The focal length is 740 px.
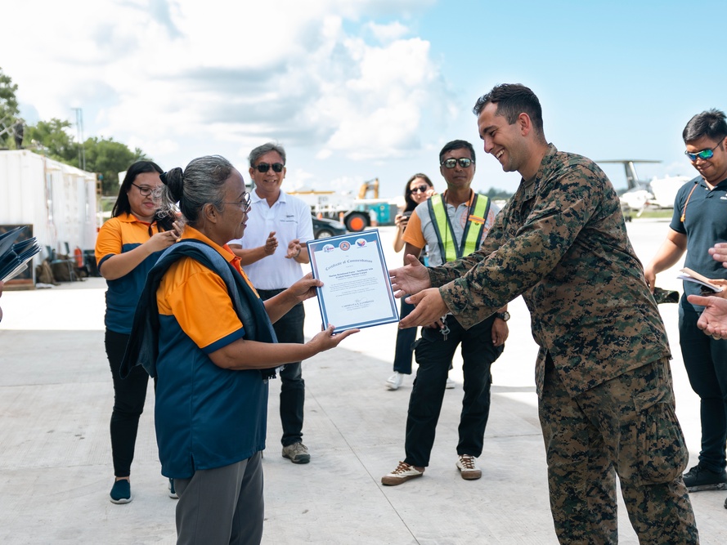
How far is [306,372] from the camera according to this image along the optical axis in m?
8.14

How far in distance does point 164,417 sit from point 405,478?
2.50 meters

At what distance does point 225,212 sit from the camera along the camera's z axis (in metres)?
2.62

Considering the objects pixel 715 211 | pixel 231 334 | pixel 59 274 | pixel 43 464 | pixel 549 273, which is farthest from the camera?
pixel 59 274

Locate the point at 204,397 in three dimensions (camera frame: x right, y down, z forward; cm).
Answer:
(-52, 41, 245)

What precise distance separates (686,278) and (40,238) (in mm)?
16391

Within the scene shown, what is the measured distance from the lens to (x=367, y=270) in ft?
10.9

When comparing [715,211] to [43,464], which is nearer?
[715,211]

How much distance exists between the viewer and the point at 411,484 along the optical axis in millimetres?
4646

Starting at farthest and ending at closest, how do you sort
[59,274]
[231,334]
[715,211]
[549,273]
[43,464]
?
[59,274] → [43,464] → [715,211] → [549,273] → [231,334]

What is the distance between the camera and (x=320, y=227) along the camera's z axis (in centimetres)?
3361

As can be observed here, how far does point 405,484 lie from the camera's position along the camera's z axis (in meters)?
4.65

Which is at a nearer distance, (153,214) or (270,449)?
(153,214)

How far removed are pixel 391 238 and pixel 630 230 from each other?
42.0 feet

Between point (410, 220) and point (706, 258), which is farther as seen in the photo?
point (410, 220)

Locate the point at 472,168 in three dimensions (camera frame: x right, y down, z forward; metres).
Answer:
(0.73, -0.70, 4.98)

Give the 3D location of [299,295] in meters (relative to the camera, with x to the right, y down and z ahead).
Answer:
(-0.27, 0.10, 3.20)

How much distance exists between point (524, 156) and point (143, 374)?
8.44 ft

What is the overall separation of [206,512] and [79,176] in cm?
2156

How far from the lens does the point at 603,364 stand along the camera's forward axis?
9.29 feet

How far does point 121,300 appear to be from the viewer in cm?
428

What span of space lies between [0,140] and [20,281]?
38832mm

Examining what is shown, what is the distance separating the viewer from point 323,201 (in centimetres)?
4780
